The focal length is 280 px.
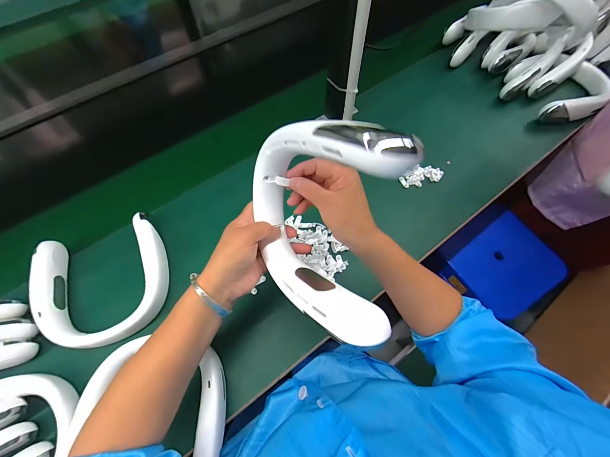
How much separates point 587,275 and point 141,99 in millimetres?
1651

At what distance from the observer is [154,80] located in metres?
0.878

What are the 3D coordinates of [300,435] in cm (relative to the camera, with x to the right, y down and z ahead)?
(-0.5, 21.6, 29.1)

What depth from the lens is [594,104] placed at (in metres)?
0.579

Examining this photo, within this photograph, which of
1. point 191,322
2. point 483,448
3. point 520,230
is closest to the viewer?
point 483,448

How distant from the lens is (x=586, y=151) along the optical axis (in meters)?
0.637

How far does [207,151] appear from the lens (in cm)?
66.9

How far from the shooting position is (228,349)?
447mm

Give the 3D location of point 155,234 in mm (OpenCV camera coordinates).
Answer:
(-260, 10, 486)

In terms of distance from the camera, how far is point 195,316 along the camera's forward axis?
12.06 inches

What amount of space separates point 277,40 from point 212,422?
1023 mm

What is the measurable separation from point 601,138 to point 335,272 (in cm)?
64.7

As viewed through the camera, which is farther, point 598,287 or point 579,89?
point 598,287

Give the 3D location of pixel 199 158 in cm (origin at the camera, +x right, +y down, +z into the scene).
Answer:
(-25.2, -16.8, 66.5)

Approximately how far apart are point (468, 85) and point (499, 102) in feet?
0.293

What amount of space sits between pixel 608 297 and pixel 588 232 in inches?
11.29

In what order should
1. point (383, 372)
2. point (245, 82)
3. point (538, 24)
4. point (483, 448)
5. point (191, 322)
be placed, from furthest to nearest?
1. point (245, 82)
2. point (538, 24)
3. point (383, 372)
4. point (191, 322)
5. point (483, 448)

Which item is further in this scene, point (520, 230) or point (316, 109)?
point (520, 230)

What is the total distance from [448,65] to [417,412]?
79.9 cm

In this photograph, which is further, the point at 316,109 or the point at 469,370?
the point at 316,109

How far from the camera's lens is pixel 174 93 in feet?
3.030

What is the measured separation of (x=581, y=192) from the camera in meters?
0.731

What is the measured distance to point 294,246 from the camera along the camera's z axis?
1.218 ft
